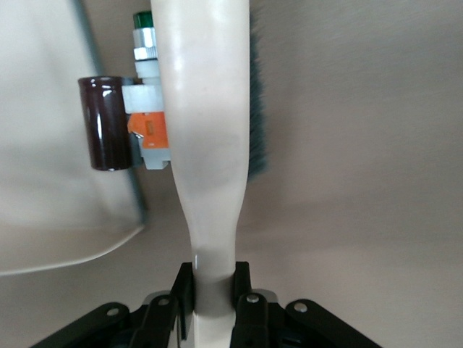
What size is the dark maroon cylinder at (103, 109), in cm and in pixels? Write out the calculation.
True span ≈ 4.9 cm
Endpoints: (100, 76), (110, 169)
Apparent span = √((110 - 100)² + (169 - 76)²) = 94 px
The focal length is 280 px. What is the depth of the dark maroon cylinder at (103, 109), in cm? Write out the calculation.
Depth = focal length × true span / apparent span = 280 × 4.9 / 94 = 14.6 cm
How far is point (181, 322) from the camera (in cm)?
12.2
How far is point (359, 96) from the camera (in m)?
0.157
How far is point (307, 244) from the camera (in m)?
0.192
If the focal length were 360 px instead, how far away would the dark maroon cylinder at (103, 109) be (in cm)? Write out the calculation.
Depth = focal length × true span / apparent span = 360 × 4.9 / 94 = 18.8 cm
